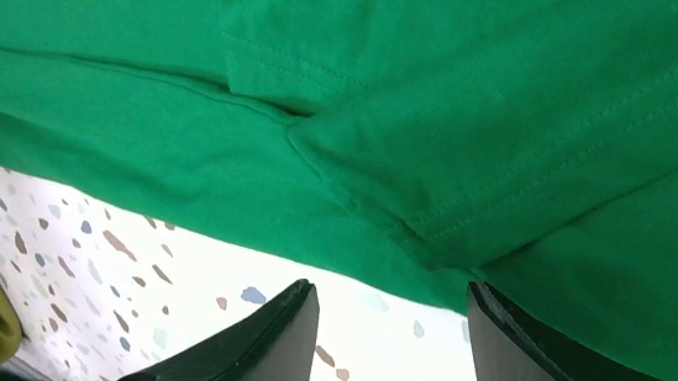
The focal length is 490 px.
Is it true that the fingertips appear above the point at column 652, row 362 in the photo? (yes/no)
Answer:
yes
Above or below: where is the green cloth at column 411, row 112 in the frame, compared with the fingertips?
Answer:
above
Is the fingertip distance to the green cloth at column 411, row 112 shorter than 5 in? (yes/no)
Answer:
yes
